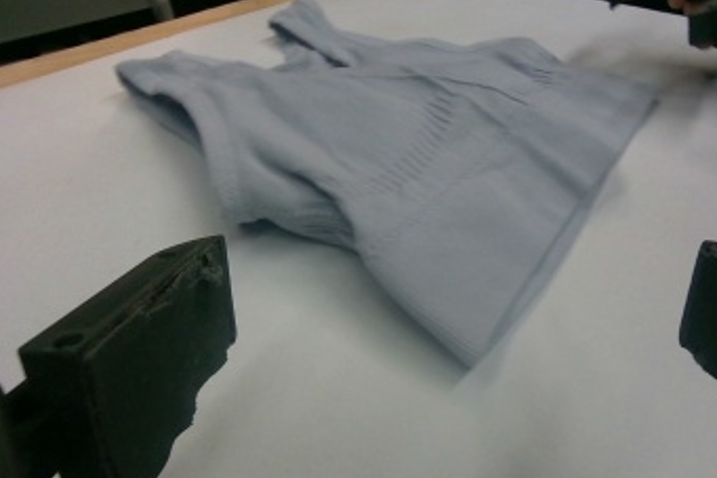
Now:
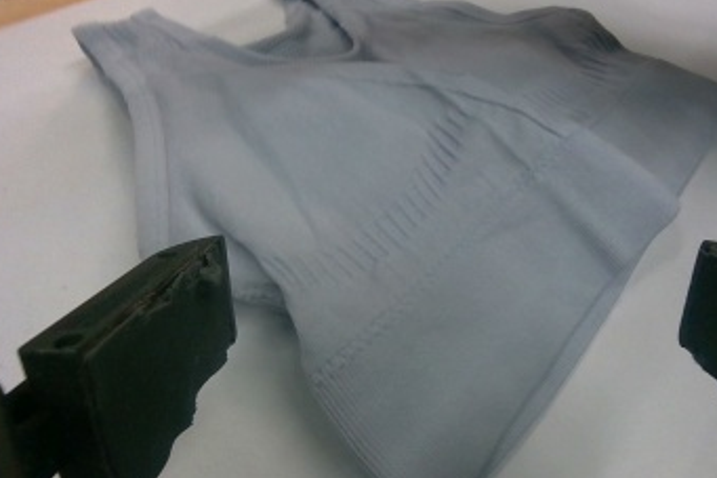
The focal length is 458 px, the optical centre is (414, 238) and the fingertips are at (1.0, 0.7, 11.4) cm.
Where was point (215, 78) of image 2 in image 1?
[252, 80]
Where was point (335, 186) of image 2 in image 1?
[360, 142]
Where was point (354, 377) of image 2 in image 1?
[398, 251]
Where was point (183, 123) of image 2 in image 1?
[235, 106]
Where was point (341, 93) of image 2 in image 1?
[354, 84]
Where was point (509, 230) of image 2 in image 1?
[497, 169]
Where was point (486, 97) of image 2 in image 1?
[466, 80]
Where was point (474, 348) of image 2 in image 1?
[482, 242]
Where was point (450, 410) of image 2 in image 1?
[471, 280]
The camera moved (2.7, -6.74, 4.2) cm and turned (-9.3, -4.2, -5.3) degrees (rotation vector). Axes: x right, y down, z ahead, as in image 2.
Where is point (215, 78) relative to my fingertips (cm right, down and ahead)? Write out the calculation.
Match in image 1: (252, 80)
Lens distortion: small
Corrected for the turn = (252, 80) rotated by (9.3, 4.2, 5.3) degrees = (298, -18)
Disparity in y = -18 - 78 = -96 px
Pixels from centre = -18 - 238 = -256 px
Depth = (focal length · move down - pixels from centre · move ahead) / disparity = (458 · (-6.74) - (-256) · 4.2) / (-96) = (-3086.92 - (-1075.2)) / (-96) = -2011.72 / (-96) = 21.0 cm
Right of the camera = (x - centre x) · depth / focal length = (215 - 414) · 21.0 / 458 = -9.1 cm
Down from the camera = (y - centre y) · depth / focal length = (78 - 238) · 21.0 / 458 = -7.3 cm
Offset = (right, down, depth) - fingertips = (-9.1, -7.3, 21.0) - (1.0, 0.7, 11.4) = (-10.1, -8.0, 9.6) cm
Between the fingers? no
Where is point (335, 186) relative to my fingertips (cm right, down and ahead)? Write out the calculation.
Match in image 1: (360, 142)
Lens distortion: small
Corrected for the turn = (360, 142) rotated by (9.3, 4.2, 5.3) degrees = (405, 58)
Disparity in y = 58 - 186 = -128 px
Pixels from centre = 58 - 238 = -180 px
Depth = (focal length · move down - pixels from centre · move ahead) / disparity = (458 · (-6.74) - (-180) · 4.2) / (-128) = (-3086.92 - (-756)) / (-128) = -2330.92 / (-128) = 18.2 cm
Right of the camera = (x - centre x) · depth / focal length = (335 - 414) · 18.2 / 458 = -3.1 cm
Down from the camera = (y - centre y) · depth / focal length = (186 - 238) · 18.2 / 458 = -2.1 cm
Offset = (right, down, depth) - fingertips = (-3.1, -2.1, 18.2) - (1.0, 0.7, 11.4) = (-4.1, -2.8, 6.8) cm
Between the fingers? no
